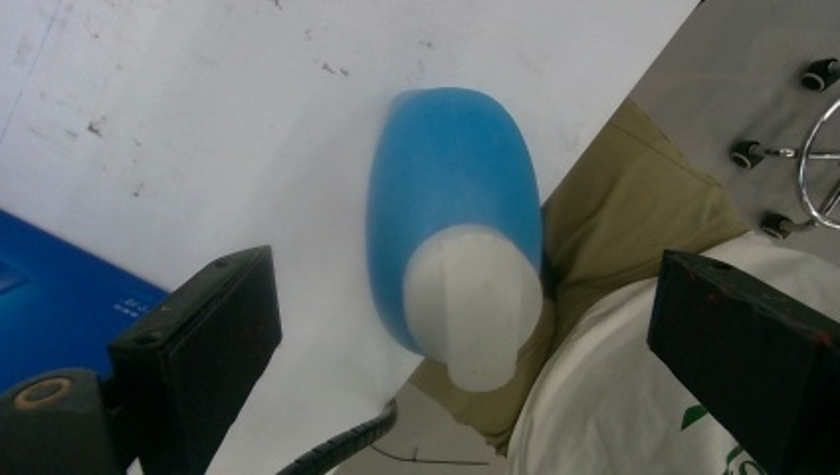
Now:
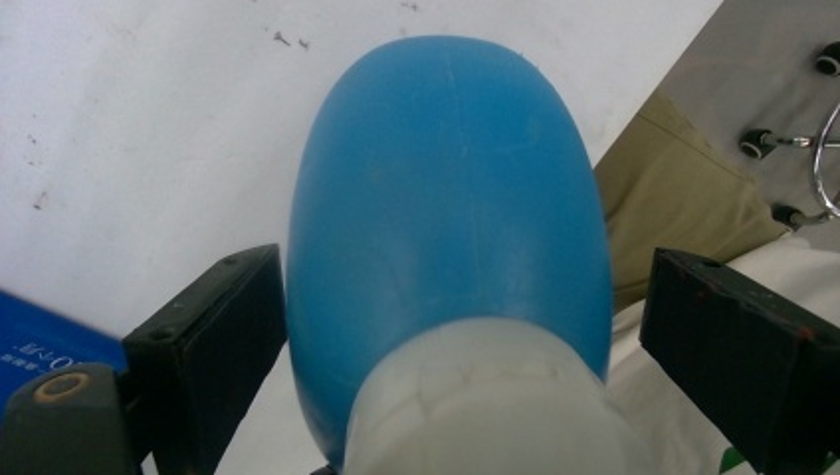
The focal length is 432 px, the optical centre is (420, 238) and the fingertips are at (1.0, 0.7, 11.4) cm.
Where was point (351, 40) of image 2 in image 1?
[380, 69]
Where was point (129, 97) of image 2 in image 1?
[211, 111]
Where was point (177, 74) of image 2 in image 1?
[248, 94]
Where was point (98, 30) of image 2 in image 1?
[191, 62]
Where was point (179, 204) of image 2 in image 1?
[243, 194]
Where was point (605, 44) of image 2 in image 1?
[576, 71]
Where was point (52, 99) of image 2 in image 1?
[154, 113]
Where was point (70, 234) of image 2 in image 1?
[159, 216]
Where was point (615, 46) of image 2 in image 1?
[583, 72]
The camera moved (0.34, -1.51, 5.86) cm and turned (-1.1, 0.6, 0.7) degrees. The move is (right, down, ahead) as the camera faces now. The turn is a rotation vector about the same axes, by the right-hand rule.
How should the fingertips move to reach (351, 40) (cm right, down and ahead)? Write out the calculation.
Same point in image 1: (380, 69)
Lens distortion: small
Without the rotation = (380, 69) rotated by (1.1, -0.6, -0.7) degrees = (373, 60)
Disparity in x = 373 - 351 = 22 px
Pixels from centre = 373 - 420 = -47 px
Depth = (focal length * move right - pixels from centre * move ahead) / disparity = (432 * 0.34 - (-47) * 5.86) / 22 = (146.88 - (-275.42)) / 22 = 422.3 / 22 = 19.2 cm
Right of the camera = (x - centre x) * depth / focal length = (351 - 420) * 19.2 / 432 = -3.1 cm
Down from the camera = (y - centre y) * depth / focal length = (40 - 238) * 19.2 / 432 = -8.8 cm
From the fingertips = (right, down, depth) - fingertips = (-3.1, -8.8, 19.2) - (1.0, 0.7, 11.4) = (-4.1, -9.5, 7.8) cm
Would closing now pinch that exact spot? no
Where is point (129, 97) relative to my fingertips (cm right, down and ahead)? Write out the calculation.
Same point in image 1: (211, 111)
Lens distortion: small
Without the rotation = (211, 111) rotated by (1.1, -0.6, -0.7) degrees = (203, 104)
Disparity in x = 203 - 129 = 74 px
Pixels from centre = 203 - 420 = -217 px
Depth = (focal length * move right - pixels from centre * move ahead) / disparity = (432 * 0.34 - (-217) * 5.86) / 74 = (146.88 - (-1271.62)) / 74 = 1418.5 / 74 = 19.2 cm
Right of the camera ≈ -13.1 cm
Down from the camera ≈ -6.3 cm
From the fingertips = (right, down, depth) - fingertips = (-13.1, -6.3, 19.2) - (1.0, 0.7, 11.4) = (-14.1, -7.0, 7.8) cm
Would closing now pinch that exact spot? no
